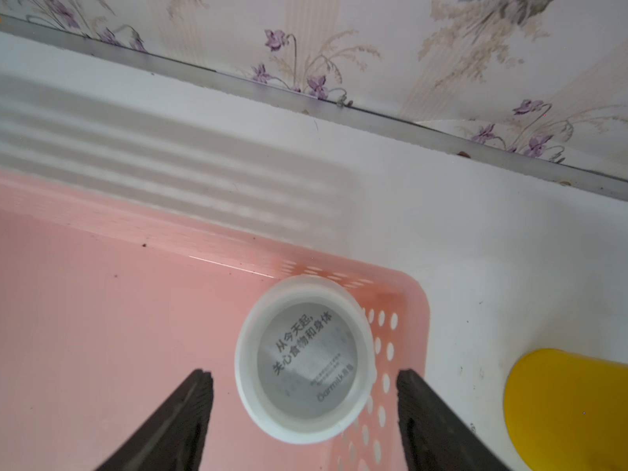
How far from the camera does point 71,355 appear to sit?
6.89 inches

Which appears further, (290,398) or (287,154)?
(287,154)

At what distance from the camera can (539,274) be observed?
247 mm

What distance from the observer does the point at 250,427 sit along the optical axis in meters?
0.185

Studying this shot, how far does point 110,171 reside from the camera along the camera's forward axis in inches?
8.03

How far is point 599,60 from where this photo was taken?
209 mm

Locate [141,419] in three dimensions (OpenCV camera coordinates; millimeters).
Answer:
(-120, 118, 175)

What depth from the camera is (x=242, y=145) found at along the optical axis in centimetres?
22.9

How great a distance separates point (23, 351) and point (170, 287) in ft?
0.336

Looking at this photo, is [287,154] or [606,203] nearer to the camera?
[287,154]

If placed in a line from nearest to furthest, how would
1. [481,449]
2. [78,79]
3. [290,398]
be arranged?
[481,449] → [290,398] → [78,79]

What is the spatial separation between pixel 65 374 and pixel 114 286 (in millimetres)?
61

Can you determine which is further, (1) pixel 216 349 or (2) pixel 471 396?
(2) pixel 471 396

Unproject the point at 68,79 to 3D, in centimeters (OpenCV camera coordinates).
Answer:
(-21.4, -12.6, 21.5)

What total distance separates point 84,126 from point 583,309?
0.453 metres

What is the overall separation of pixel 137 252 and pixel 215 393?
114mm

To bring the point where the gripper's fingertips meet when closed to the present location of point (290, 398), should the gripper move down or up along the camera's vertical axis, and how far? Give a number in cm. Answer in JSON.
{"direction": "down", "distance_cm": 2.2}

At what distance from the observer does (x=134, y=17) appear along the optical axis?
0.749ft

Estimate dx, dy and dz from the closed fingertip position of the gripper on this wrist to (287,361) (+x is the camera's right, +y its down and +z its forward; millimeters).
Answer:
(-8, 7, 32)

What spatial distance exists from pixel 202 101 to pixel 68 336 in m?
0.203

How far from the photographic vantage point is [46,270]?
0.598 ft

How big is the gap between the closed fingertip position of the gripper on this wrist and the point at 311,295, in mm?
46

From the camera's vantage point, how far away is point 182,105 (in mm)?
228

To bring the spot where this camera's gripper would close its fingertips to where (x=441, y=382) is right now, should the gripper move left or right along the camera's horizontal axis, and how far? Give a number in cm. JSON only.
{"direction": "right", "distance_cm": 10.4}

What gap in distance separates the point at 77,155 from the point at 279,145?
0.543 feet

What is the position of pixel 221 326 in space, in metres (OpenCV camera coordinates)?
(-0.070, 0.064, 0.195)

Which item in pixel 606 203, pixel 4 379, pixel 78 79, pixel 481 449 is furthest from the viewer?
pixel 606 203
